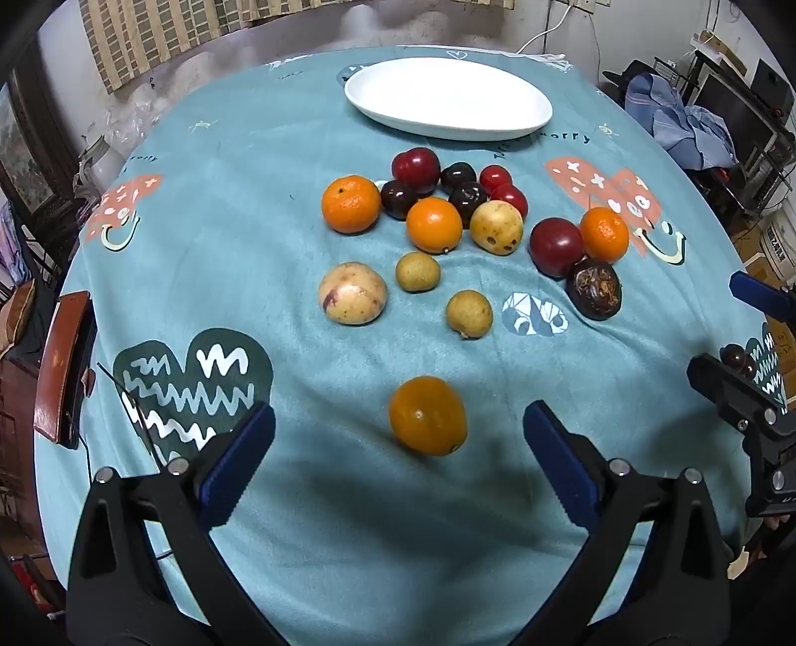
Compared with the lone orange fruit at pixel 428,415, is the empty white oval plate at pixel 447,99 farther from the camera or closer to it?
=> farther
Considering only width, is the lone orange fruit at pixel 428,415 too wide to pass between fingers opened to 86 millimetres?
=> no
In the image, does the empty white oval plate at pixel 447,99 appear up or down from the lone orange fruit at pixel 428,415?
=> up
